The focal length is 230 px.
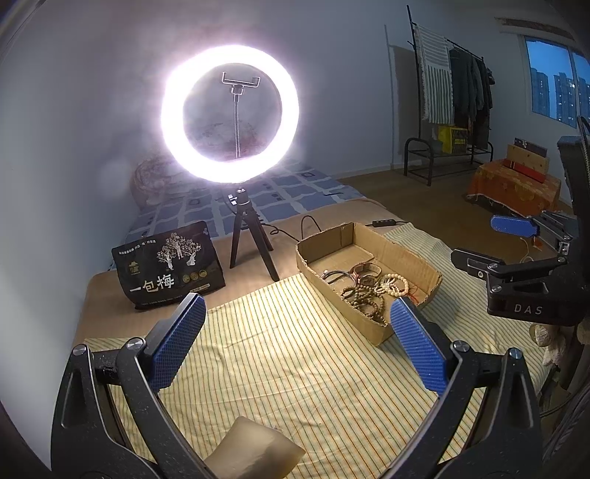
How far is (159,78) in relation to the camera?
1048 mm

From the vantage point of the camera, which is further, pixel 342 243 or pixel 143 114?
pixel 143 114

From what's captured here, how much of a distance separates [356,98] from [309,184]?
1249 mm

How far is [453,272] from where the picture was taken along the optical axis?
41.2cm

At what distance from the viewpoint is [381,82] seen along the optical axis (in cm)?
165.9

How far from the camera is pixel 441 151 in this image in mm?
1729

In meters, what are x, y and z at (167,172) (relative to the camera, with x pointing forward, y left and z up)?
(1.007, 0.655, 0.310)

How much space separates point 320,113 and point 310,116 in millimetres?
97

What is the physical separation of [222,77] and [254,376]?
0.473m

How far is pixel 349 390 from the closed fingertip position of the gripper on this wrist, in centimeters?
23.5

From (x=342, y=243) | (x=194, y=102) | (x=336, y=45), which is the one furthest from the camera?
(x=336, y=45)

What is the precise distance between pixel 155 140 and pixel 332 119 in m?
1.388

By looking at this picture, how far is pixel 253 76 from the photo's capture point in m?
0.331

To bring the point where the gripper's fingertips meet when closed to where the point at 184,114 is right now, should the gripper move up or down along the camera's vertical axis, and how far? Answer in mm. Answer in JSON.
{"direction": "up", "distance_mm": 226}

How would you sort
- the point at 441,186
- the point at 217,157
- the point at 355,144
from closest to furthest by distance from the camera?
the point at 217,157, the point at 441,186, the point at 355,144

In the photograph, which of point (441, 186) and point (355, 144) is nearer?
point (441, 186)

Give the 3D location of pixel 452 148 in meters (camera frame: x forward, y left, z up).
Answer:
(1.691, -1.502, 0.809)

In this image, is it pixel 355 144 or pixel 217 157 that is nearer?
pixel 217 157

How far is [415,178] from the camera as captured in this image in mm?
1855

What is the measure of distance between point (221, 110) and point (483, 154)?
3415mm

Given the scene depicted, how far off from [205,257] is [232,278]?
0.292 ft

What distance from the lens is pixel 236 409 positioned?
23.9 cm

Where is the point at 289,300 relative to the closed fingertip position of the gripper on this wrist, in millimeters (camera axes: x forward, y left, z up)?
(288, 12, -94)

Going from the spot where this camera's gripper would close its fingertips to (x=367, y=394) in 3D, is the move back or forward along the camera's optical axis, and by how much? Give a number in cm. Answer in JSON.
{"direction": "forward", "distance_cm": 11.4}

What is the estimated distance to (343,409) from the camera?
0.231 meters

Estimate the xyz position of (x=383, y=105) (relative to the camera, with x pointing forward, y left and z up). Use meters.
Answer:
(1.785, -0.828, 1.192)

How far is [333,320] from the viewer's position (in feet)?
1.204
